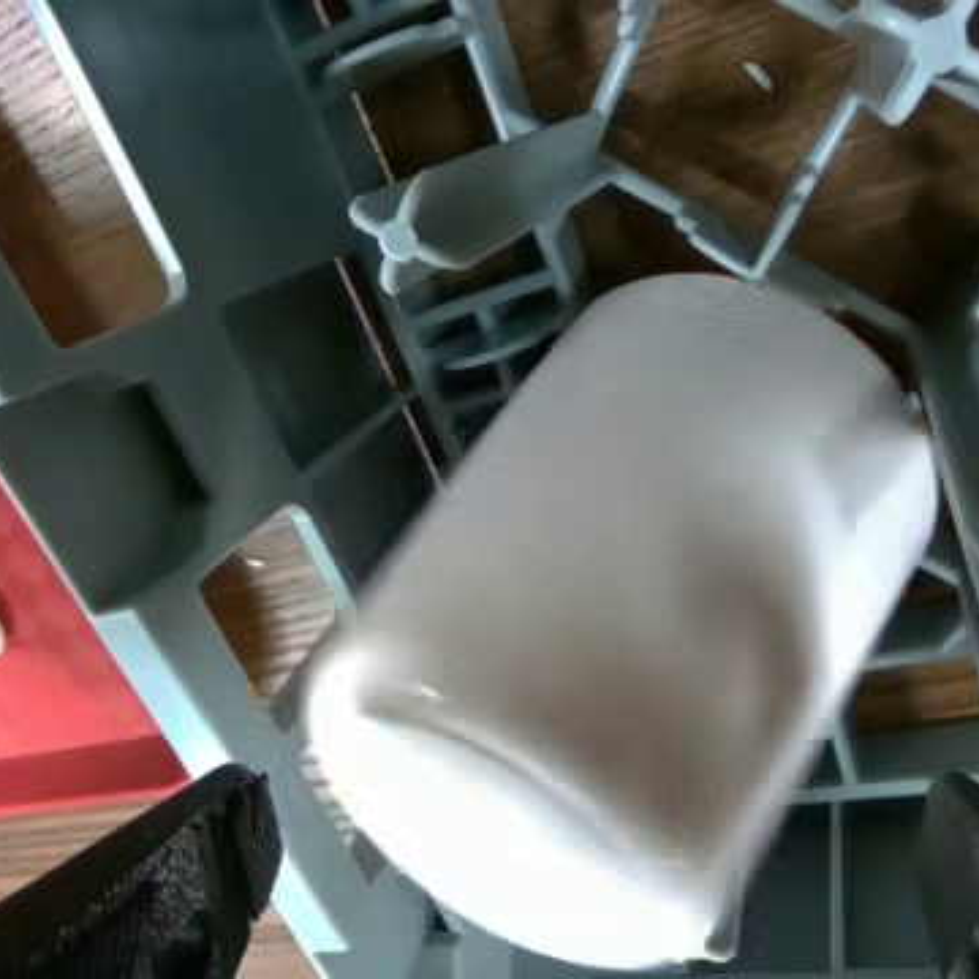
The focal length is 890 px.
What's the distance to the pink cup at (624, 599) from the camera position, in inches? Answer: Approx. 4.1 inches.
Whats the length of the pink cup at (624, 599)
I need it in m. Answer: Approx. 0.101 metres.
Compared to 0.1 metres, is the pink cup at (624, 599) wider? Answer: No.
